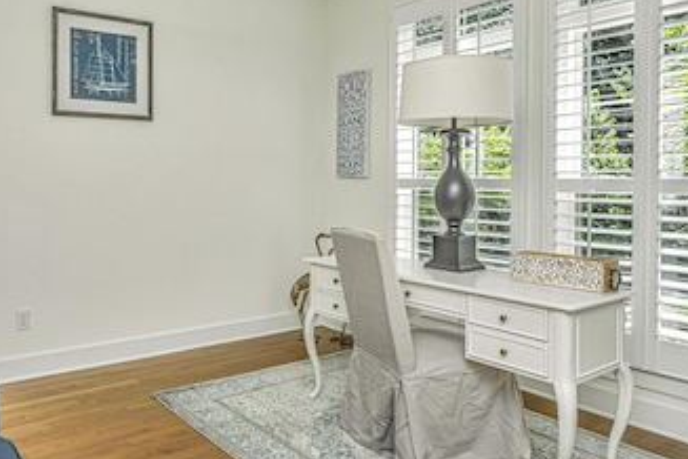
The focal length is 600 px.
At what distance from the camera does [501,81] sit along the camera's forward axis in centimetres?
274

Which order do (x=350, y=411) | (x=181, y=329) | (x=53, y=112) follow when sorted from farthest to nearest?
(x=181, y=329) > (x=53, y=112) > (x=350, y=411)

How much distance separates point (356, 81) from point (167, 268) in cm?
189

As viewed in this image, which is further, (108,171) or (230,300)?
(230,300)

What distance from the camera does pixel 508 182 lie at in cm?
346

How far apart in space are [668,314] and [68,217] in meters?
3.05

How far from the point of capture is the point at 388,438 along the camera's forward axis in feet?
8.44

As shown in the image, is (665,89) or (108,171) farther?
(108,171)

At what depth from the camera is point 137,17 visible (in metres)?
3.51

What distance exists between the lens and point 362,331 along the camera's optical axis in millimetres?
2623

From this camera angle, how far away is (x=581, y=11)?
3155 millimetres

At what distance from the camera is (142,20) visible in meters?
3.53

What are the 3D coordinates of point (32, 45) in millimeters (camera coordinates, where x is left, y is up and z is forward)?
(1776, 1052, 3082)

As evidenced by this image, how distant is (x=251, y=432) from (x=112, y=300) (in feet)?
4.56

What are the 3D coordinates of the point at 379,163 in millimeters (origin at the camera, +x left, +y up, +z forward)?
(-205, 460, 4184)

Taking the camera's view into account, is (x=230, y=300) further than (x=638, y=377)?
Yes

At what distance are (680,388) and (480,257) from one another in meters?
1.08

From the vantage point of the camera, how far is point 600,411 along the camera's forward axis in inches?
128

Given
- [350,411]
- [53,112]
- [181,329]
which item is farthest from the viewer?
[181,329]

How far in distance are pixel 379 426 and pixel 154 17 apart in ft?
8.99

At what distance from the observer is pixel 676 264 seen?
9.56 ft

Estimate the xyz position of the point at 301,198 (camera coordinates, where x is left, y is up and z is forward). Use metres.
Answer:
(0.36, 0.24, 4.57)

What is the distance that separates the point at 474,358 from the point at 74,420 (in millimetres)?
1814
